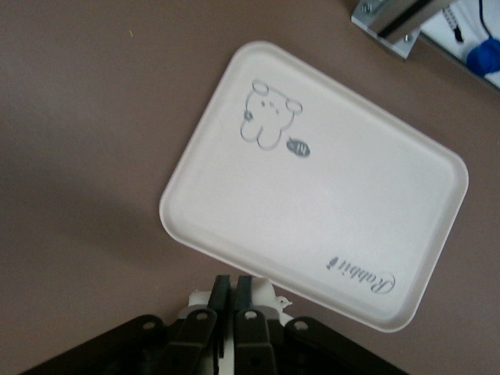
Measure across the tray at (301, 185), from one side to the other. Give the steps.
Actual span ≈ 22.3 cm
Edge pixels: (275, 283), (361, 97)
Span in pixels = √((361 - 275)² + (283 - 97)²) = 205 px
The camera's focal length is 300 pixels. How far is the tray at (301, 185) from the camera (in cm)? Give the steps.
Depth = focal length × actual span / span in pixels = 300 × 22.3 / 205 = 32.6 cm
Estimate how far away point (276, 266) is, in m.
0.318
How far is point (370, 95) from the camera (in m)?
0.338
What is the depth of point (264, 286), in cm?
16.3
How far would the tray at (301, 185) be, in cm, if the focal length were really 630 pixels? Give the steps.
Depth = focal length × actual span / span in pixels = 630 × 22.3 / 205 = 68.5 cm
